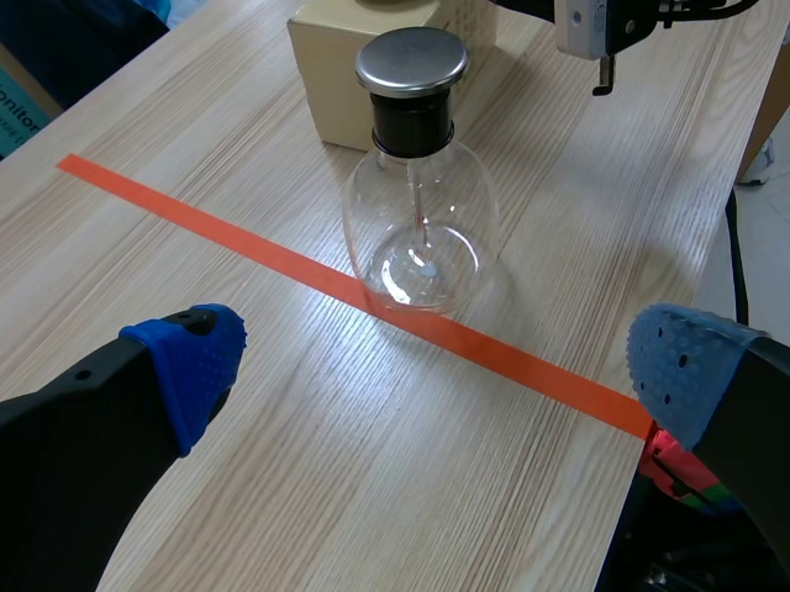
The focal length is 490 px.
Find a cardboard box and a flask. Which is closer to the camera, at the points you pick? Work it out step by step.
Cardboard box: at (330, 30), depth: about 32.1 cm
Flask: at (421, 216), depth: about 26.6 cm
Comparison: 26.6 < 32.1
Answer: flask
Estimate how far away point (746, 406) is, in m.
0.079
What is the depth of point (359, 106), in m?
0.367
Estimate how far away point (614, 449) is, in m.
0.259
